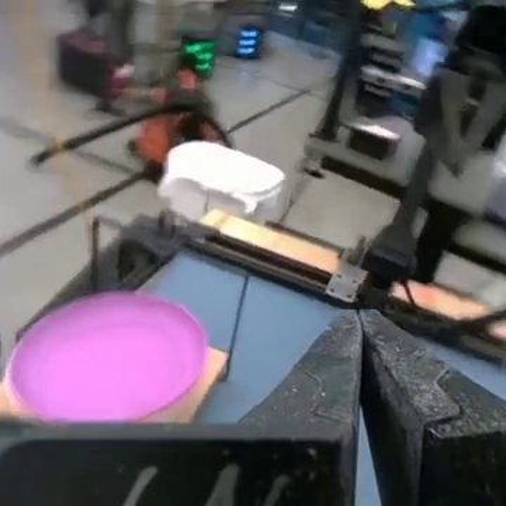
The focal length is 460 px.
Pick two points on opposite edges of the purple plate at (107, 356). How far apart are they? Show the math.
True size ≈ 19.5 cm
Opposite edges: (11, 356), (205, 356)
Size in the image = 205 - 11 = 194 px
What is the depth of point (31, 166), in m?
2.481
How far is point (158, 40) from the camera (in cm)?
366.0
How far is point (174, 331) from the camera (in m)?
0.544
